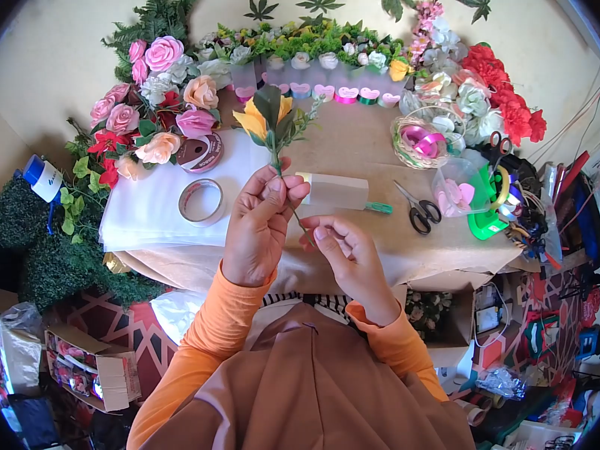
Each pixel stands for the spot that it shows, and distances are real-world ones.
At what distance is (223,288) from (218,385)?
11.1 cm

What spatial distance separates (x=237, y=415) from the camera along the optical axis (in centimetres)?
15.8

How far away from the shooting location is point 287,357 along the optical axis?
0.260 metres

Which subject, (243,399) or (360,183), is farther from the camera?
(360,183)

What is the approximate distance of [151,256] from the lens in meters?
0.433

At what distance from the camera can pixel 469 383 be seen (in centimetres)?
69.6

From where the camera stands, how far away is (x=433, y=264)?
1.359 feet

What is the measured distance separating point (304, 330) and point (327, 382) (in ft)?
0.335

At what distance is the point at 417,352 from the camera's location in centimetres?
28.8

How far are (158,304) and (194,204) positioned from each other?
0.479 m

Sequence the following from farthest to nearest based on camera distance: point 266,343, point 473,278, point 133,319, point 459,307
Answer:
point 133,319 → point 459,307 → point 473,278 → point 266,343

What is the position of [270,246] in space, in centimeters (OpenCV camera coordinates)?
(-3.2, 2.4, 25.1)

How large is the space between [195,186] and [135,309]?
2.760ft

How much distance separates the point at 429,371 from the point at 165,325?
0.749m

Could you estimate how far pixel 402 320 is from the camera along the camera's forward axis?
0.261 m

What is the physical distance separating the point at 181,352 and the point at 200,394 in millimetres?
133

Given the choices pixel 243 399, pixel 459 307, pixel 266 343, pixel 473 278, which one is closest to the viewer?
pixel 243 399

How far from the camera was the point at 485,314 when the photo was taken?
0.709 m

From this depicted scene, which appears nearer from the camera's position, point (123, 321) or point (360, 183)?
point (360, 183)

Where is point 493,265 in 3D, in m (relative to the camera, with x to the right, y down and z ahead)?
(0.480, 0.101, 0.417)

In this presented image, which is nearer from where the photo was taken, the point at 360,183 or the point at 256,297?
the point at 256,297

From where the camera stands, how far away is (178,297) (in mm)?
674

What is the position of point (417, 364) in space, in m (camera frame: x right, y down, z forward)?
(0.187, 0.222, 0.282)
